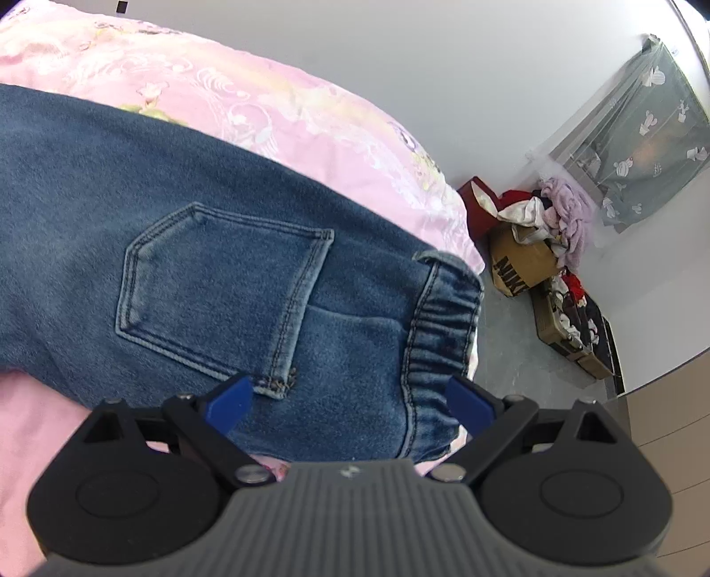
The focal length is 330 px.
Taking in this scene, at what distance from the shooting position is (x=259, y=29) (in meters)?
1.177

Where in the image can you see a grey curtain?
(639, 132)

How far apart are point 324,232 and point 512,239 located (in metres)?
1.543

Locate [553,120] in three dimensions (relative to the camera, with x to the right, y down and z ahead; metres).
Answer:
(1.029, -0.898, 1.269)

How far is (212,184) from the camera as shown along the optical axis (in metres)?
0.255

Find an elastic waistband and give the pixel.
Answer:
(439, 346)

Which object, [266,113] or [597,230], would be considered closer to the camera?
[266,113]

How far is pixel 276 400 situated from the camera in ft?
0.577

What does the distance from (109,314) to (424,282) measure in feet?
0.717

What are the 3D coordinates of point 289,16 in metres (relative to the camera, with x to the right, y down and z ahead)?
(-0.285, -1.323, 1.113)

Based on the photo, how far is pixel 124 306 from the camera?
0.190m

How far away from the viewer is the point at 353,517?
0.147 ft

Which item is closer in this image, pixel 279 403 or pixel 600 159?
pixel 279 403

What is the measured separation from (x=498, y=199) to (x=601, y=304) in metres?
1.314

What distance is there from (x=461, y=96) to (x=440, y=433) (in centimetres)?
162.1

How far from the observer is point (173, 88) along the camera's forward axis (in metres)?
0.322

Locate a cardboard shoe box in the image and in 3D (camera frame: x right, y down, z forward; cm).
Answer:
[524,262], at (87.2, -17.9, 149.8)

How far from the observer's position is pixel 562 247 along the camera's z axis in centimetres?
133.9

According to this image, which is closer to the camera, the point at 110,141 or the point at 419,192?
the point at 110,141

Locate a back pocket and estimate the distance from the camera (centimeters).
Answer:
[221,284], 22.5 centimeters

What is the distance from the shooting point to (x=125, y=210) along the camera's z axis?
0.731 ft
